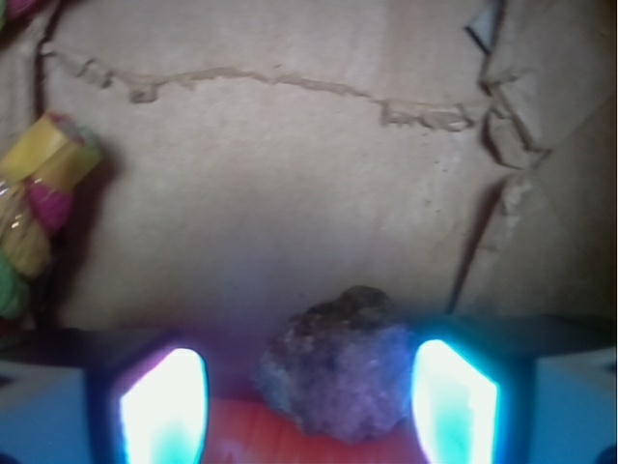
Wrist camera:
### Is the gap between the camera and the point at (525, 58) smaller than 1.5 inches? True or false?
false

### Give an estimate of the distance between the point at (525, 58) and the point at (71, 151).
It's about 4.0 inches.

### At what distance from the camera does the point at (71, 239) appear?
Estimated at 3.0 inches.

